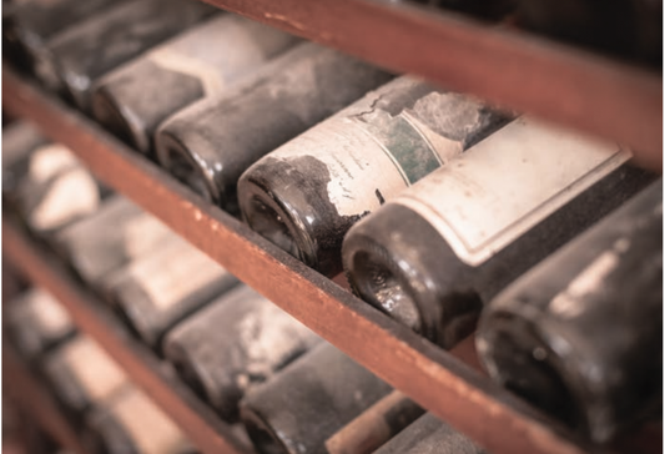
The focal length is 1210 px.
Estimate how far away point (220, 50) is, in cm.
97.5
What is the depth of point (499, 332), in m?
0.634
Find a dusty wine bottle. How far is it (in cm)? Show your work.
Position in the image: (483, 225)
Edges: (361, 294), (618, 145)
Size in the image = √((618 - 361)² + (294 - 145)²) = 297 px
Physical size ≈ 16.9 cm
Depth = focal length · physical size / size in the image = 1210 · 16.9 / 297 = 68.9 cm
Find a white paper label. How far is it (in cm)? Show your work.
Position in the image: (509, 185)
Edges: (427, 220), (616, 145)
Size in the image = √((616 - 427)² + (220 - 145)²) = 203 px
Physical size ≈ 11.6 cm
Depth = focal length · physical size / size in the image = 1210 · 11.6 / 203 = 69.1 cm
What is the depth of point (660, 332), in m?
0.596
